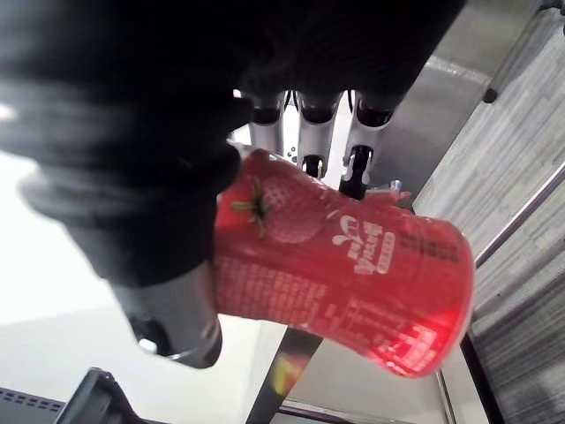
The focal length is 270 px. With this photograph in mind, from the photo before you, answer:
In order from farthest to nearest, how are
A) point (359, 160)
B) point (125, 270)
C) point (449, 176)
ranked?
1. point (449, 176)
2. point (359, 160)
3. point (125, 270)

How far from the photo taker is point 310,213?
9.3cm

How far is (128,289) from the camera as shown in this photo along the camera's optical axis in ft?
0.209

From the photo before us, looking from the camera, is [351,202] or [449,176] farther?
[449,176]

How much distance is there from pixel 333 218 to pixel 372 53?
50mm

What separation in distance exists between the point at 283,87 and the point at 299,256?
5.3 centimetres

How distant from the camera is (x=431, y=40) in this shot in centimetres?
6.7

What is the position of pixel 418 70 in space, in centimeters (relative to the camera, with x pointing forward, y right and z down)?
(7.6, 4.1, -4.3)

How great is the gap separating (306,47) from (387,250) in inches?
2.70

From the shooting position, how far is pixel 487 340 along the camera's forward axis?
0.843m

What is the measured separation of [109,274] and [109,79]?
0.042 meters

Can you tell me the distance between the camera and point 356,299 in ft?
0.297

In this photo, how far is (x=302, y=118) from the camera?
135 millimetres

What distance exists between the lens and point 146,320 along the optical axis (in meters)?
0.070

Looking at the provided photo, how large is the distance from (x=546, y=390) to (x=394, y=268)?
3.094 feet

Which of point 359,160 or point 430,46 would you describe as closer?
point 430,46

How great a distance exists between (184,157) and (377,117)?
0.089m

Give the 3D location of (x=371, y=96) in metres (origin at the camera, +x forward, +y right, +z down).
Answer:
(0.091, 0.033, -0.043)

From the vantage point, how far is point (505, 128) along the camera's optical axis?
96.1cm

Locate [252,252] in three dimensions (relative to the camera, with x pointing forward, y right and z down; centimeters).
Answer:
(8.6, -0.7, 1.0)

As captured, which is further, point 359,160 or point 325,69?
point 359,160

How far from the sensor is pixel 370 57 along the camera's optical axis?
69 millimetres

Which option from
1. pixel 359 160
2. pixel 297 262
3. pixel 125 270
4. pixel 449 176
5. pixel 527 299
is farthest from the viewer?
pixel 449 176
